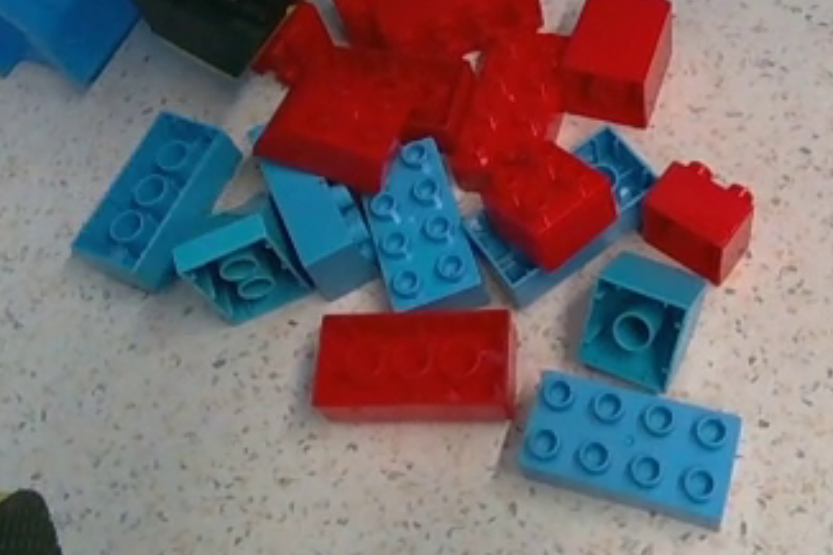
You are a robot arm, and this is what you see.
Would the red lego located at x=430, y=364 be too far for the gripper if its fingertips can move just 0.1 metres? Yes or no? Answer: yes
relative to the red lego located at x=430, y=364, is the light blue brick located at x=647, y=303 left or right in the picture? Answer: right
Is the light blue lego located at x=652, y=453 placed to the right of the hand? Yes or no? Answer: yes
